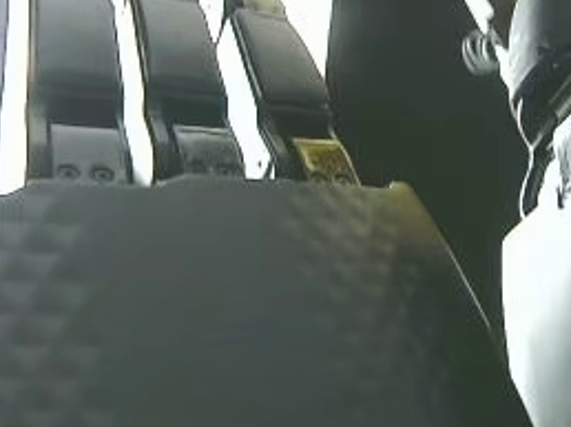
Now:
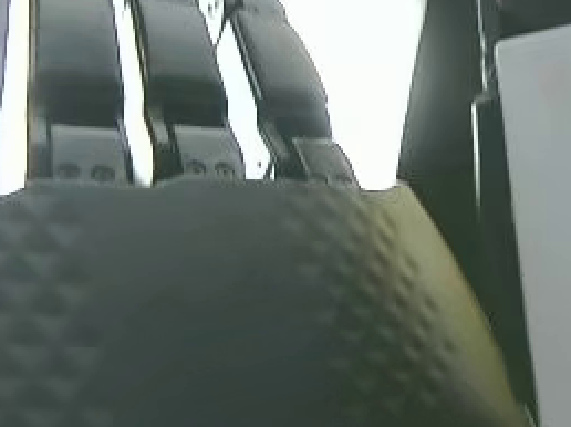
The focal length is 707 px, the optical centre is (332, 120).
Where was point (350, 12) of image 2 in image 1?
out of view
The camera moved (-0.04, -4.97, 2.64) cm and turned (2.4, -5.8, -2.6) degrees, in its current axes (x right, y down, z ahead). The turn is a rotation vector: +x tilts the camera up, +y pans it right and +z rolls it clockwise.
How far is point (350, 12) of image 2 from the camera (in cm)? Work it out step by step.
Match in image 1: out of view, so can't triangulate
Estimated depth ≈ 50.5 cm
